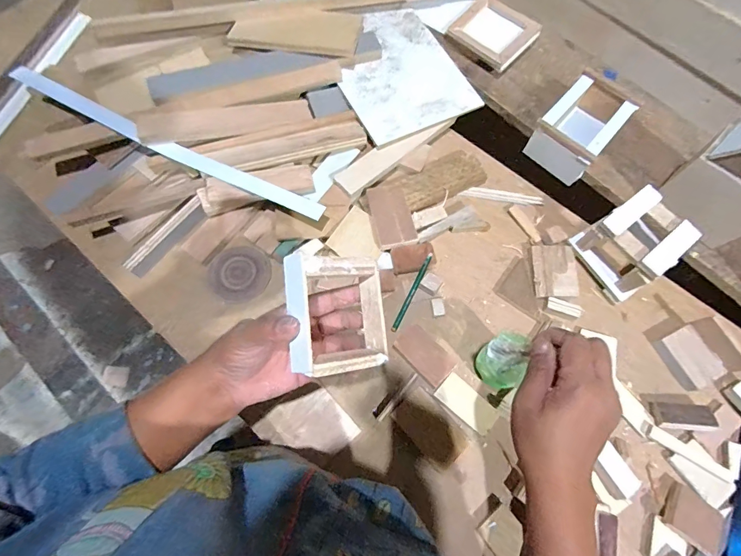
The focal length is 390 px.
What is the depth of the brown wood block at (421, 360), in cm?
50.9
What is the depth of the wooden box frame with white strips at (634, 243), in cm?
52.2
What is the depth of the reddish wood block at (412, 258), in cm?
54.8
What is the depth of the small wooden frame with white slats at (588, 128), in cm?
60.0
